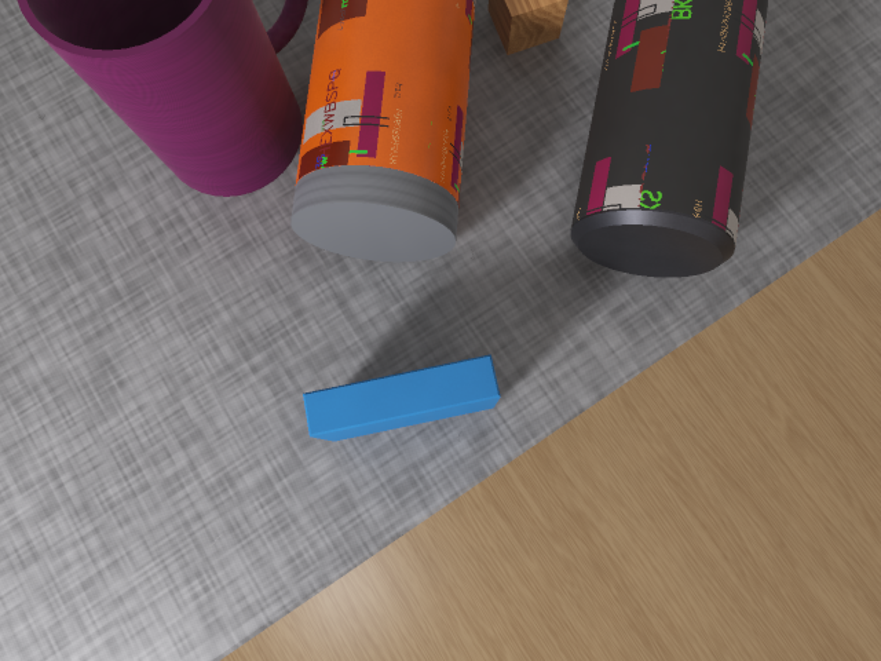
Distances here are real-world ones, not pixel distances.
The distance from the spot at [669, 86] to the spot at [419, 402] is 15.6 cm.
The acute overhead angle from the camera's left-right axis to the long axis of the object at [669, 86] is 77°.
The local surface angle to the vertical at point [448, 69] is 40°.
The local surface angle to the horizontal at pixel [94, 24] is 90°.
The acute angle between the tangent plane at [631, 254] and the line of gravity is 0°.
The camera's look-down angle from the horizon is 78°.
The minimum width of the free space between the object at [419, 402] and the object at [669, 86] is 6.5 cm.
